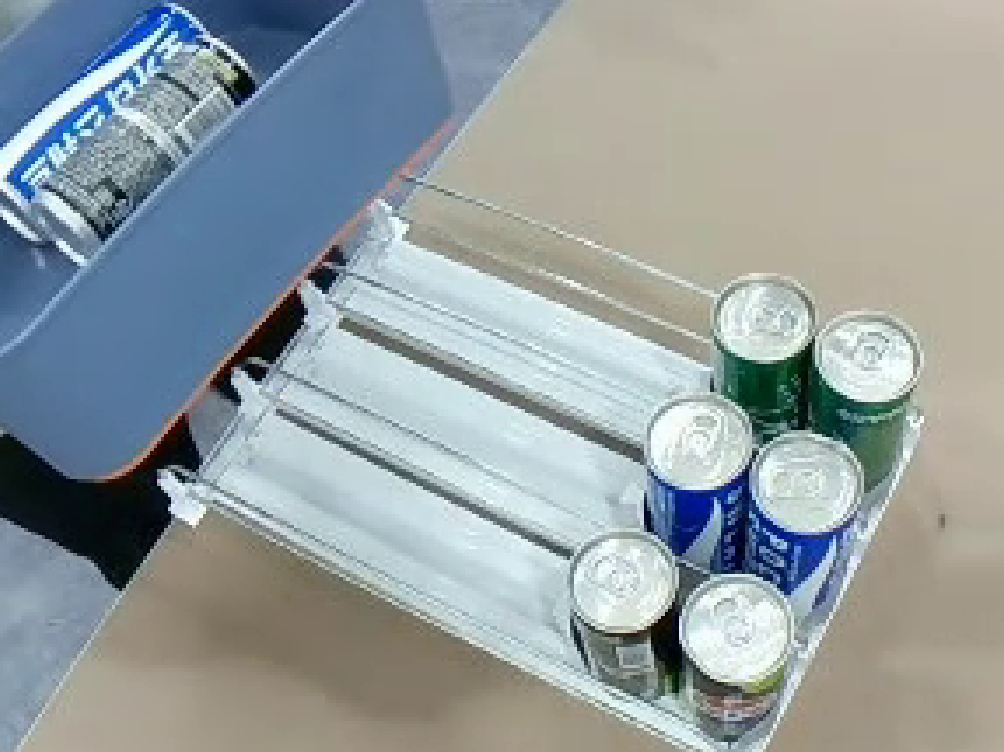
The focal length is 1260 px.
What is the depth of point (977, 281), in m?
0.76
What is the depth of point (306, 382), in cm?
77.4
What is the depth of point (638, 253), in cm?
79.6
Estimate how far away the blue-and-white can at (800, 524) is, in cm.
58.8
